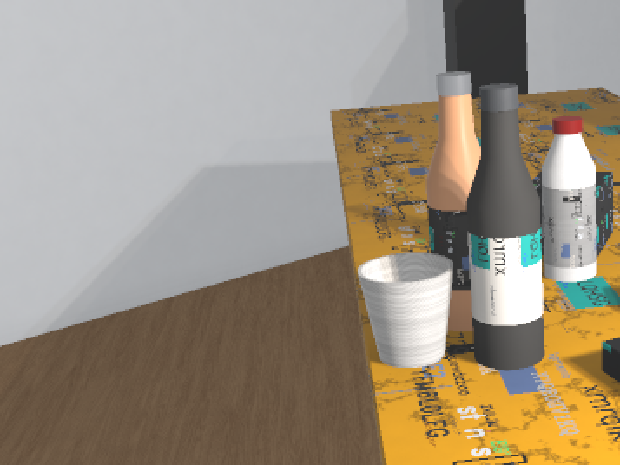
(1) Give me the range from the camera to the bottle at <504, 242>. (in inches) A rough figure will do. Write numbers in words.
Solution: Thirty-one inches
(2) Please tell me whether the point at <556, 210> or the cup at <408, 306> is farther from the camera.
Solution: The point at <556, 210>
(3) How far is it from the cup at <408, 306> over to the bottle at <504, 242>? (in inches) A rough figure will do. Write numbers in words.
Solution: Four inches
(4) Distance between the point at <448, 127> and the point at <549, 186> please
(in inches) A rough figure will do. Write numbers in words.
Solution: Seven inches
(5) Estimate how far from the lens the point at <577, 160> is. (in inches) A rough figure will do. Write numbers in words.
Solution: Thirty-eight inches
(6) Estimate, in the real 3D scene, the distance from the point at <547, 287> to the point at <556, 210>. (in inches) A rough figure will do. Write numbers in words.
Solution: Three inches
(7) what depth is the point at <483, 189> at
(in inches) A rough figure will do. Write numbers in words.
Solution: Thirty-one inches
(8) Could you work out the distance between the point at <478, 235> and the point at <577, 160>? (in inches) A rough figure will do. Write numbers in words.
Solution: Nine inches
